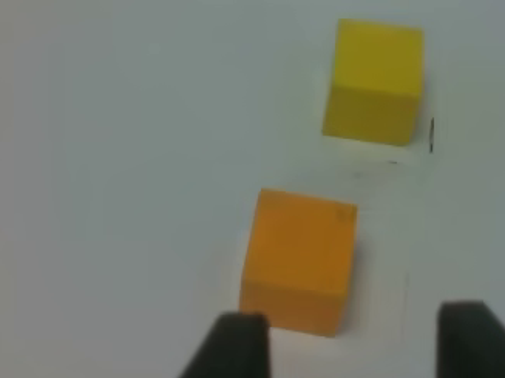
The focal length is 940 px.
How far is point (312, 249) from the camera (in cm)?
35.6
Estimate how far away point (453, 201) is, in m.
0.424
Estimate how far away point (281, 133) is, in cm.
43.6
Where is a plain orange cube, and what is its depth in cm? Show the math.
Pixel: (300, 261)
Edges: (287, 328), (311, 196)
Apparent size = sqrt((311 - 287)**2 + (328 - 196)**2) = 134 px
Actual size ~ 5.4 cm
Distance from the camera = focal length * actual size / apparent size = 940 * 5.4 / 134 = 37.9 cm
